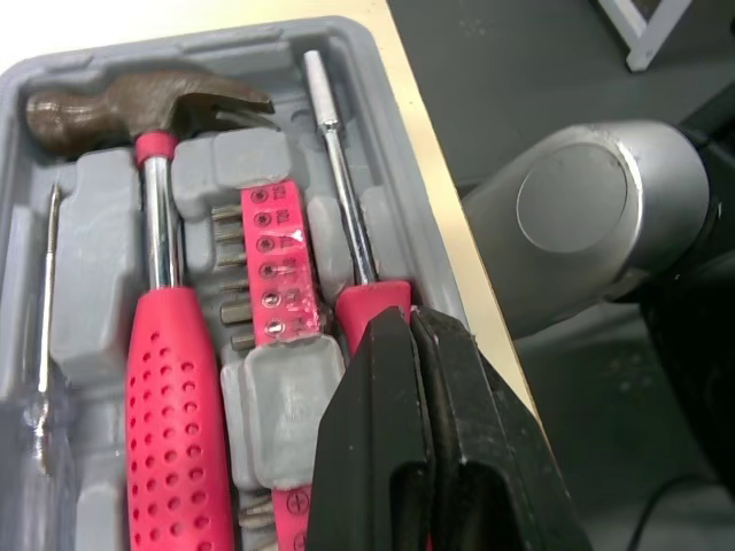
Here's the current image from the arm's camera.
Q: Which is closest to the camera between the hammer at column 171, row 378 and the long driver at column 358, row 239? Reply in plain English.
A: Of the hammer at column 171, row 378 and the long driver at column 358, row 239, the one in front from the camera's view is the hammer.
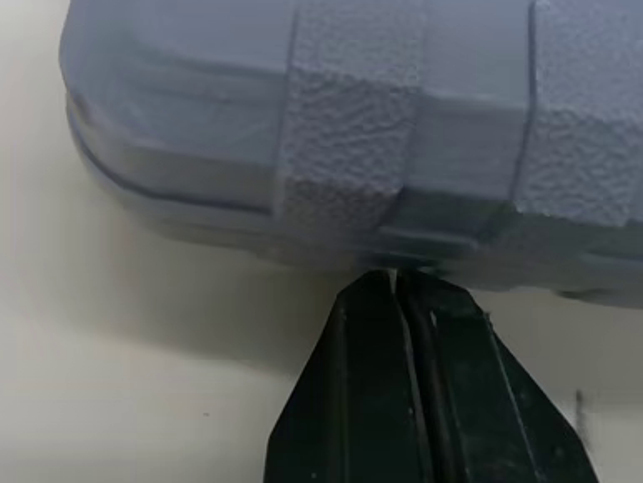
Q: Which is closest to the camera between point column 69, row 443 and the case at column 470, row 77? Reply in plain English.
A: Of point column 69, row 443 and the case at column 470, row 77, the one in front from the camera's view is the case at column 470, row 77.
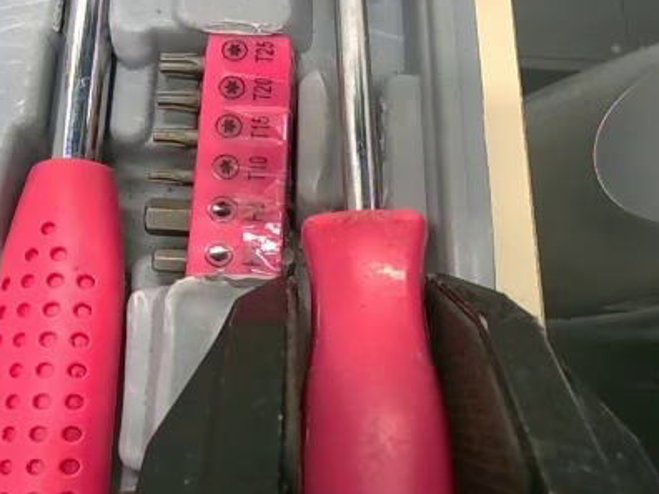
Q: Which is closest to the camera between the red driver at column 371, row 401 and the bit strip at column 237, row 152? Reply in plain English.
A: Of the red driver at column 371, row 401 and the bit strip at column 237, row 152, the one in front from the camera's view is the red driver.
